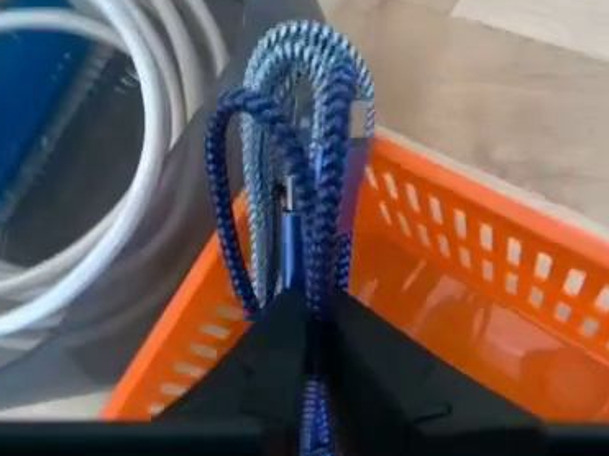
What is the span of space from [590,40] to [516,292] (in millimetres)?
88

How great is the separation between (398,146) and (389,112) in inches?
2.84

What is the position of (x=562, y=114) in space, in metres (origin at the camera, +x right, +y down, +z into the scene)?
(0.081, -0.036, 0.173)

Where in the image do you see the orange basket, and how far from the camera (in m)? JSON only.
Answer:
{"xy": [532, 297], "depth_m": 0.146}

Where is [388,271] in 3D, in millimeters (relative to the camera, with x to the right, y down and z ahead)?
(27, 14, 179)

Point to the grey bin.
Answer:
(161, 282)

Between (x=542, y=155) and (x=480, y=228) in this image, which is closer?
(x=480, y=228)

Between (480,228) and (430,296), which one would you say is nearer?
(480,228)

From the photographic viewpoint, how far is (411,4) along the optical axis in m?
0.206

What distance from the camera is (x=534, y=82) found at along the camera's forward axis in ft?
0.588

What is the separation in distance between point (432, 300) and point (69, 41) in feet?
0.693

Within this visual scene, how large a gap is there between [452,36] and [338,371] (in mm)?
148

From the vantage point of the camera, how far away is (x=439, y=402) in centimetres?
6.4

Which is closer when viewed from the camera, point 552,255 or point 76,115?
point 552,255

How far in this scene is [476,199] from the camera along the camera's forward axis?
4.77 inches

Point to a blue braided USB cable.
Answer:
[294,158]

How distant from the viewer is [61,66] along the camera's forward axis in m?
0.258

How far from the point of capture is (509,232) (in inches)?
4.89

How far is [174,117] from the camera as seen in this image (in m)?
0.176

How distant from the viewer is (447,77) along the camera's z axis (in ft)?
0.632
